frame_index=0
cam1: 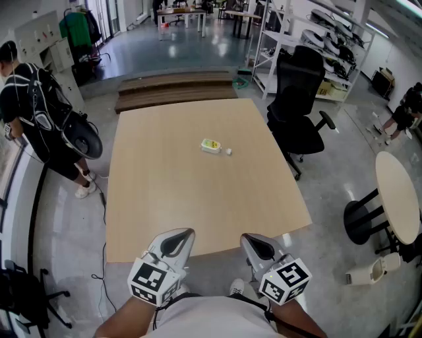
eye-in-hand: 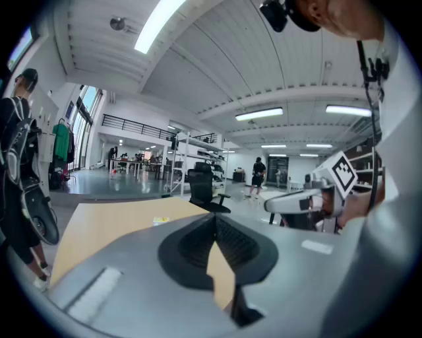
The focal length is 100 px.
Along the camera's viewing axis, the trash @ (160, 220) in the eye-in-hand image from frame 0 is 0.5 m out.
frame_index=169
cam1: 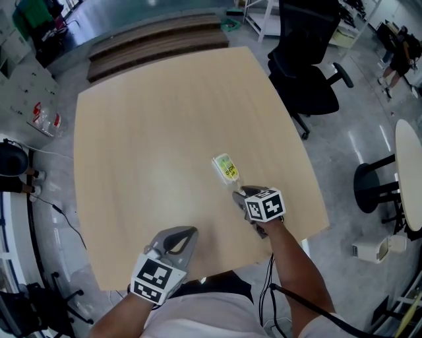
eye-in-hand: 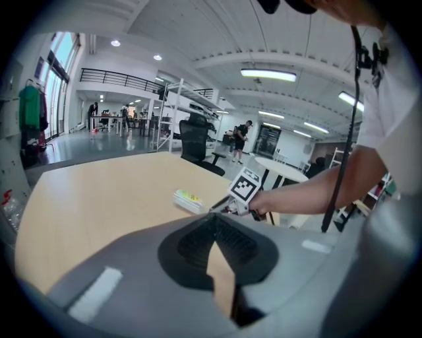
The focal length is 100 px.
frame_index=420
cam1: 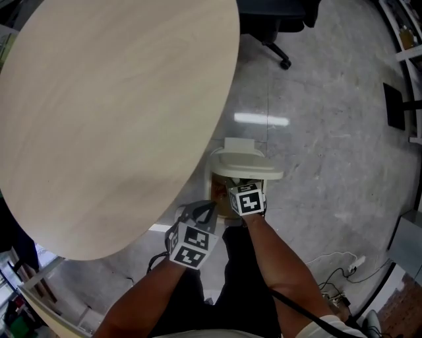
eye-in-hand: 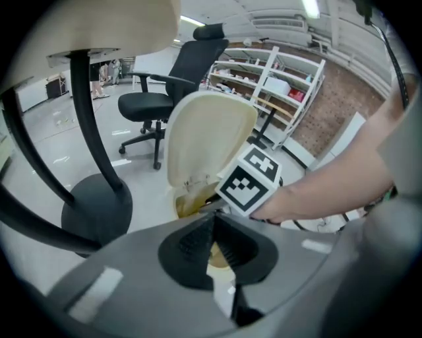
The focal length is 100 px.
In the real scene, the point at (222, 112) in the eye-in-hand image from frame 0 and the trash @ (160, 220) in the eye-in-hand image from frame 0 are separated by 2.6 m, point to point.
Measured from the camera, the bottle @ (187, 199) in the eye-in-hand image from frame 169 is 0.3 m away.
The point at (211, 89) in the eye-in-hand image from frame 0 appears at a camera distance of 1.8 m.
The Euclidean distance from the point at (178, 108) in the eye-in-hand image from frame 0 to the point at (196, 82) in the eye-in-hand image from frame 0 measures 1.1 m.
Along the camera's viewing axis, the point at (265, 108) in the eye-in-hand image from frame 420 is 1.7 m out.
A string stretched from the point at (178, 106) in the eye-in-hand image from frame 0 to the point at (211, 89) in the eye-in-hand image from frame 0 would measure 1.1 m.
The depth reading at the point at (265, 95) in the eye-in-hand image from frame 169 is 2.6 m.
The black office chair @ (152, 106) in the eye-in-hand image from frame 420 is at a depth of 0.4 m.
